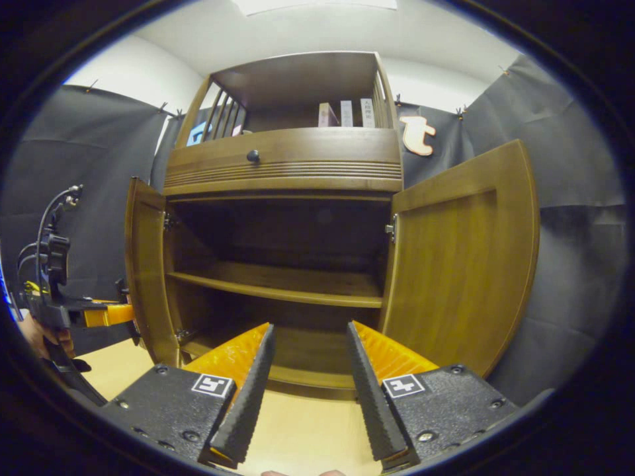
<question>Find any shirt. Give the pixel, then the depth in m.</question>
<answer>No shirt in view, so I can't say.</answer>
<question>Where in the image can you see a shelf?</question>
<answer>[283, 285]</answer>
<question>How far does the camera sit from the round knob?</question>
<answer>0.368m</answer>
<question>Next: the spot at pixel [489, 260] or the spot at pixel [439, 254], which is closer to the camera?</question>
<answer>the spot at pixel [489, 260]</answer>
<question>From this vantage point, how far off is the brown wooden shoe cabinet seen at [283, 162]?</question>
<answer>0.377m</answer>
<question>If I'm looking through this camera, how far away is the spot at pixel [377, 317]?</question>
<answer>0.447m</answer>
